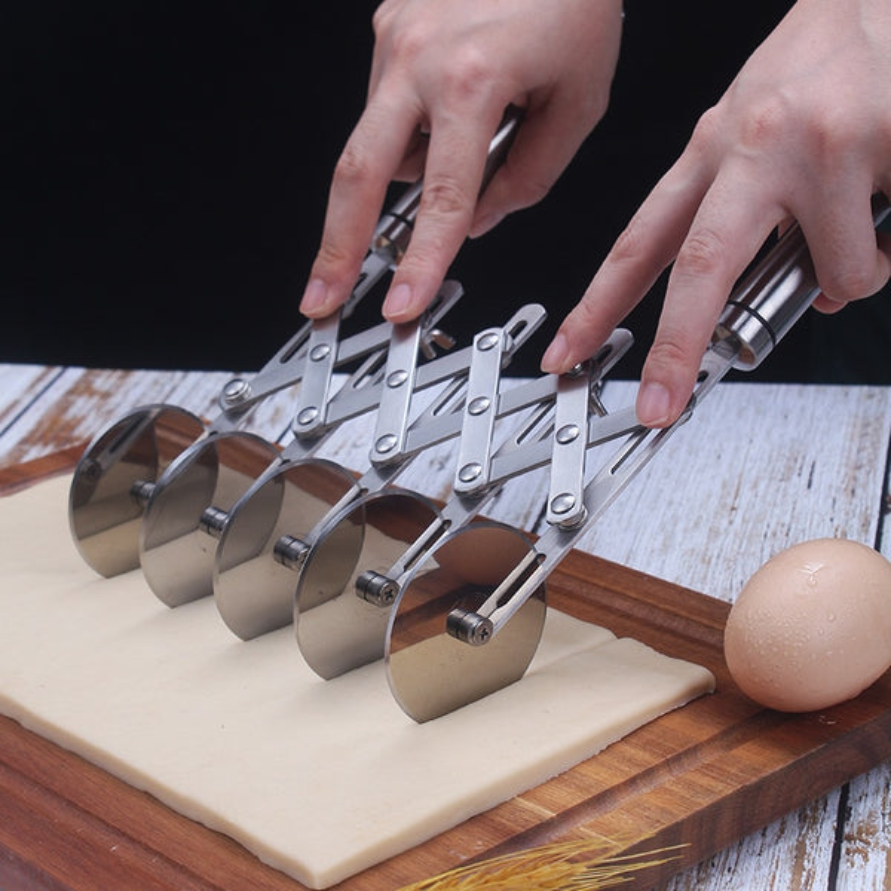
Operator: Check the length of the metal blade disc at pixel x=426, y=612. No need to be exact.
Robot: It measures roughly 56 mm.
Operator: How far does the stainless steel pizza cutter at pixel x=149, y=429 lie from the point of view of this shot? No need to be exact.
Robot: It's 688 mm away.
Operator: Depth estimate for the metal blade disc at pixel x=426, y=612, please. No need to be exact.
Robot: Roughly 576 mm.
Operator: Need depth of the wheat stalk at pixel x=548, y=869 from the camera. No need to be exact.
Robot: Roughly 518 mm from the viewpoint.
